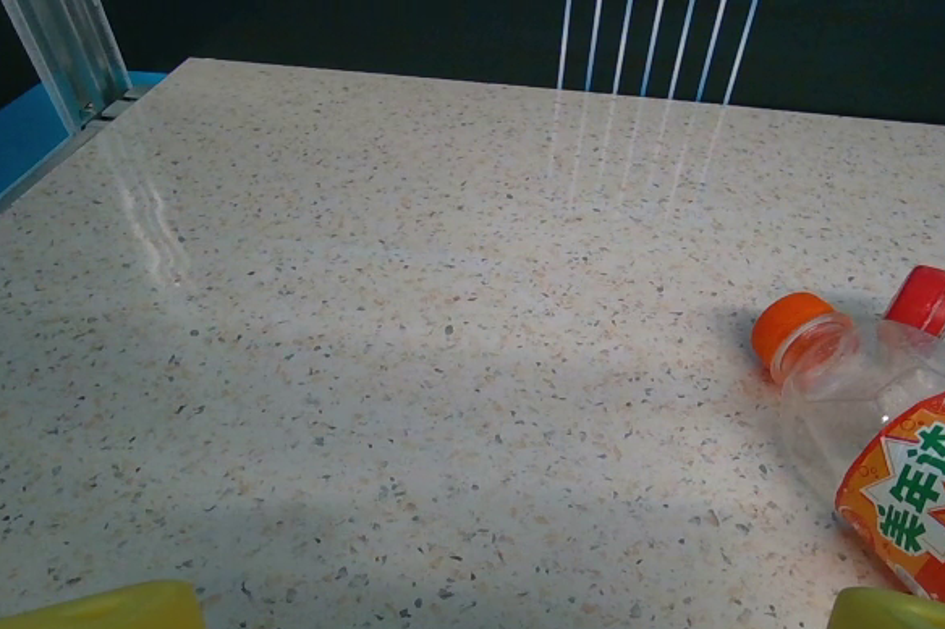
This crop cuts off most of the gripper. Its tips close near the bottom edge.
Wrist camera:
- From the wrist camera, does the orange-labelled bottle @ (932, 487) show up left or right of the gripper?
- right
- fingertips to the orange-labelled bottle @ (932, 487), forward component along the approach axis only (cm)?
- 6.3 cm
